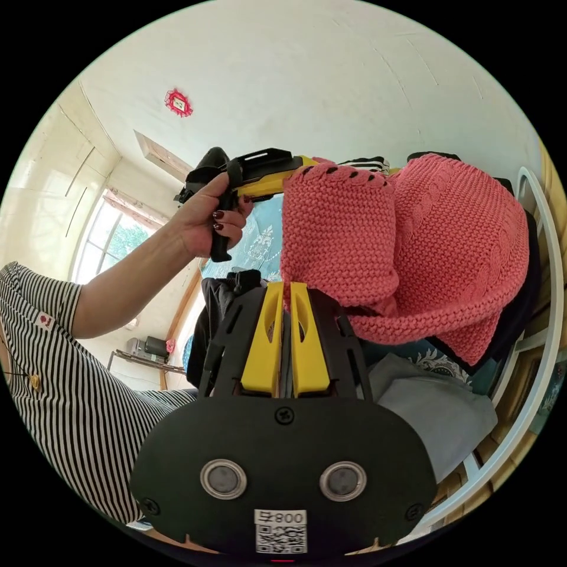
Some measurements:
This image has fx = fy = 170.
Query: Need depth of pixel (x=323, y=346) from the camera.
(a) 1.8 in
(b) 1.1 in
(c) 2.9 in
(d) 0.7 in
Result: (c) 2.9 in
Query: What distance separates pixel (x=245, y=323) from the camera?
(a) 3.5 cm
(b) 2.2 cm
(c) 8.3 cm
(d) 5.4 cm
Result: (c) 8.3 cm
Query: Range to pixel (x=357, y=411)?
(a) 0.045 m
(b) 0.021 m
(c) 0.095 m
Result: (a) 0.045 m
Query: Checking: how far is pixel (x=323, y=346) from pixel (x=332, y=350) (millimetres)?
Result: 4 mm.
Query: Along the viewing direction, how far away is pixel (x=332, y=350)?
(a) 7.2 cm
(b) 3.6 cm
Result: (a) 7.2 cm
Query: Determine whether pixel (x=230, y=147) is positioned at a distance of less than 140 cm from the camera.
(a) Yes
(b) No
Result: (a) Yes
